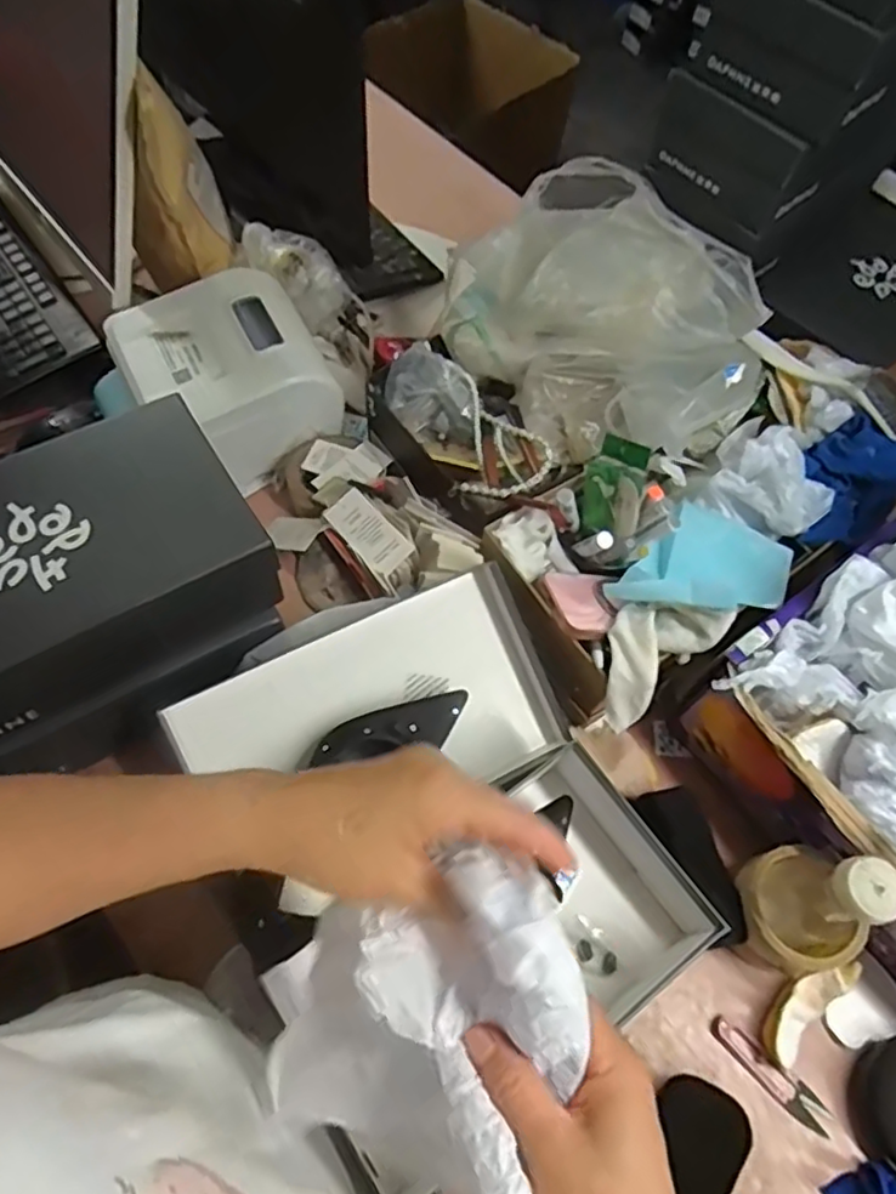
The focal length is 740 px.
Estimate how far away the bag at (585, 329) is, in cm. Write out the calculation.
Opposite edges: (527, 191), (750, 406)
True size ≈ 31.0 cm
Apparent size = sqrt((750 - 527)^2 + (406 - 191)^2) = 310 px
Depth = focal length * true size / apparent size = 740 * 31.0 / 310 = 74.0 cm
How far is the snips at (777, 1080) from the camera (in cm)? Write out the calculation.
Opposite edges: (712, 1020), (831, 1131)
True size ≈ 12.6 cm
Apparent size = sqrt((831 - 712)^2 + (1131 - 1020)^2) = 163 px
Depth = focal length * true size / apparent size = 740 * 12.6 / 163 = 57.2 cm
